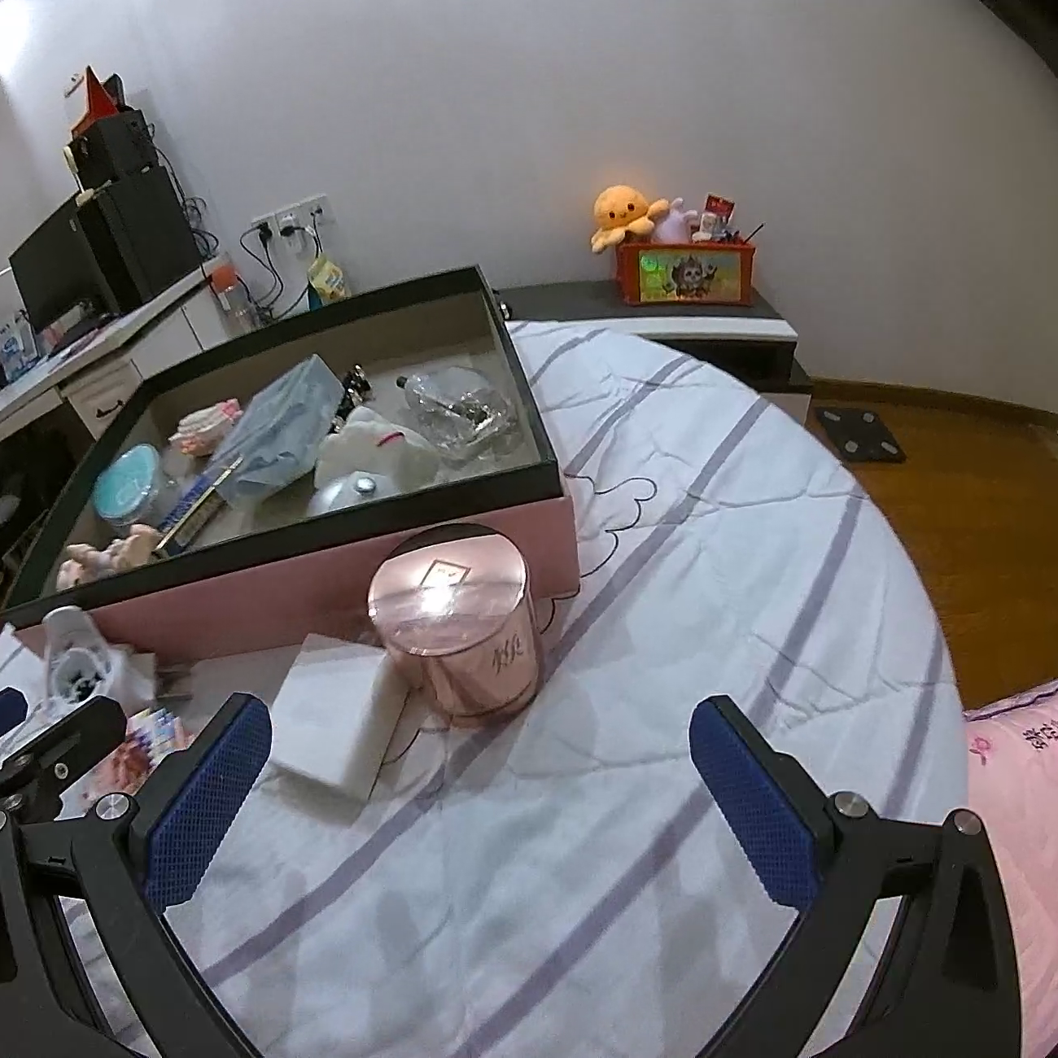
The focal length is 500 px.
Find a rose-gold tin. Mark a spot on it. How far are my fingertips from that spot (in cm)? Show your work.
Where the fingertips would meet: at (481, 696), depth: about 12.9 cm
Rose-gold tin: at (452, 615), depth: about 13.3 cm
Ahead = object depth - fingertip depth = 13.3 - 12.9 = 0.4 cm
Right of the fingertips: about -0.7 cm
Down from the fingertips: about -2.1 cm
Distance = sqrt(ahead^2 + right^2 + down^2) = sqrt(0.4^2 + (-0.7)^2 + (-2.1)^2) = 2.2 cm
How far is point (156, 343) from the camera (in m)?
0.968
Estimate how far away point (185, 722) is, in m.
0.179
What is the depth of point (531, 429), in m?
0.172
